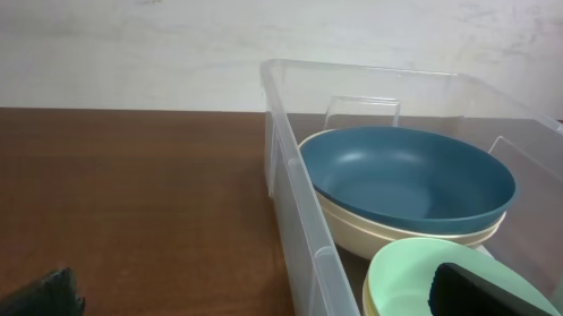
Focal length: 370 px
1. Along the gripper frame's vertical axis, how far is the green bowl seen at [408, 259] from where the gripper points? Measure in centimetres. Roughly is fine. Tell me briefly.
You'd move 12 cm down.
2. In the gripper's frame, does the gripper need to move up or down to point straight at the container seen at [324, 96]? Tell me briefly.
It's down.
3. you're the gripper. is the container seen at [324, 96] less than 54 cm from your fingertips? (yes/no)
yes
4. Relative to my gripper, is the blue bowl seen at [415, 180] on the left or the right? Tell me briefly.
I'm going with right.
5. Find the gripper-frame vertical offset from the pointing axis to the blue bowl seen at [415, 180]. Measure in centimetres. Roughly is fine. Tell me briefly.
Move 14 cm down.
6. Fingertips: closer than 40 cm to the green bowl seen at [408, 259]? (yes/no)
yes
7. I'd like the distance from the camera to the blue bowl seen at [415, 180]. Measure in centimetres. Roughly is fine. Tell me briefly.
Depth: 43 cm.
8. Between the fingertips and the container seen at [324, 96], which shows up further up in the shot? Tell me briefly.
In the shot, the container seen at [324, 96] appears further up.
